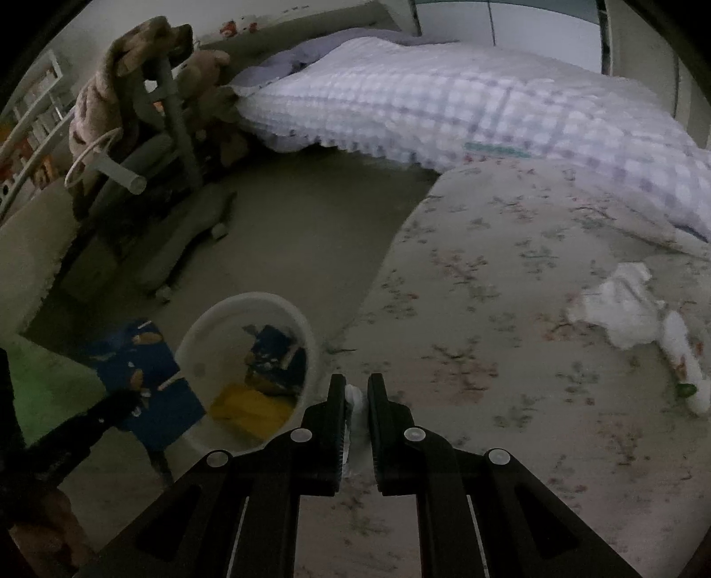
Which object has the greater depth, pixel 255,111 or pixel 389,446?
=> Pixel 255,111.
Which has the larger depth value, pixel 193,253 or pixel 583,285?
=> Pixel 193,253.
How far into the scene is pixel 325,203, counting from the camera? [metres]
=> About 0.866 metres.
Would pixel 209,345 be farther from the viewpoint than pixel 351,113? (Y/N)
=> N.
